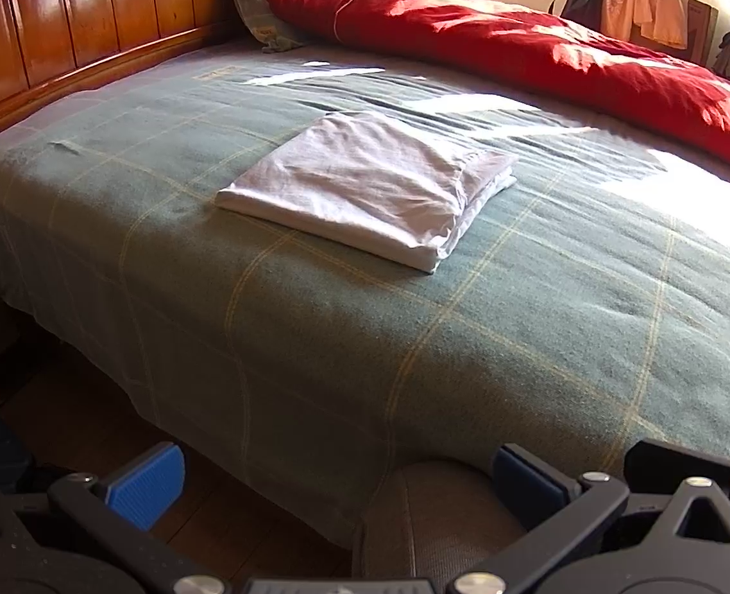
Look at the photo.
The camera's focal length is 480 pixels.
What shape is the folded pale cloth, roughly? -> Roughly rectangular and flat
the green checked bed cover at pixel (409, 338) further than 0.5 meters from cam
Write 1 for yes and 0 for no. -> 0
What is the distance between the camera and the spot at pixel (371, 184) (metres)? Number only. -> 0.497
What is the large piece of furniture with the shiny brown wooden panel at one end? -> A bed
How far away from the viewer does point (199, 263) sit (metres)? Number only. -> 0.436
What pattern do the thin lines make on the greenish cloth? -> The thin yellowish lines cross to make a pattern of large checks.
